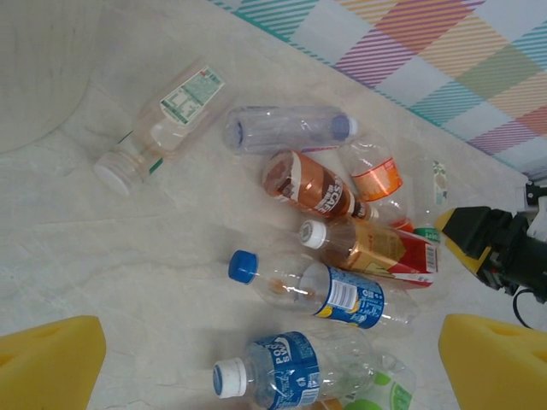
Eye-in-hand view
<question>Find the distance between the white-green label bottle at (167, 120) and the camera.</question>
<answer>Roughly 30.5 centimetres.</answer>
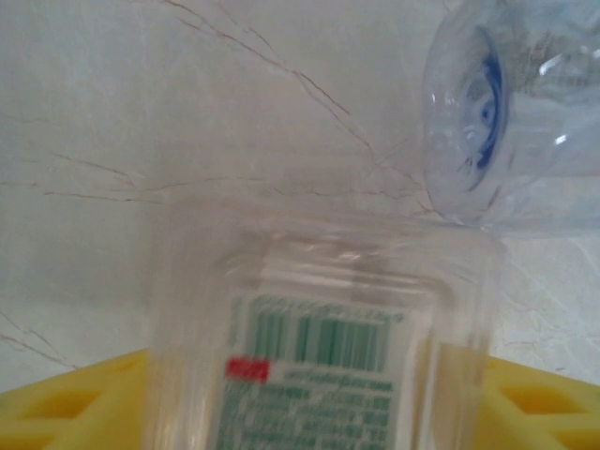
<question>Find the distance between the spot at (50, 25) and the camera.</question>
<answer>Roughly 10.7 centimetres.</answer>
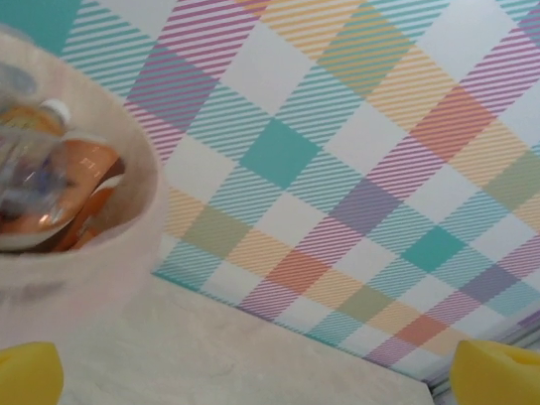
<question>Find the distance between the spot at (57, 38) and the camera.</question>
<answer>Roughly 45.0 centimetres.</answer>
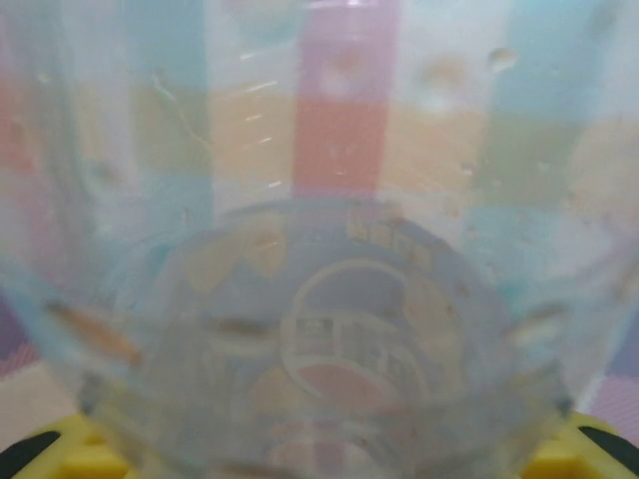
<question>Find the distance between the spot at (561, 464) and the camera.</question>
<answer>Roughly 5.7 centimetres.</answer>
